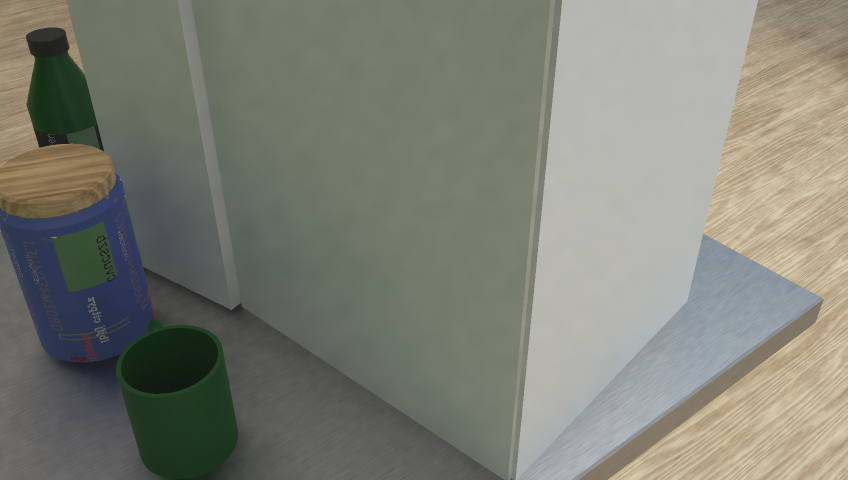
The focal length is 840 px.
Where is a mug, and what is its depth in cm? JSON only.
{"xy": [186, 416], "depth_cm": 51.7}
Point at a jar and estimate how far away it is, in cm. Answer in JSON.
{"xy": [74, 251], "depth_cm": 57.2}
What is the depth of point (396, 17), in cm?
42.5
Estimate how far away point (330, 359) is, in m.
0.63
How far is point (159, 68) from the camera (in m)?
0.58
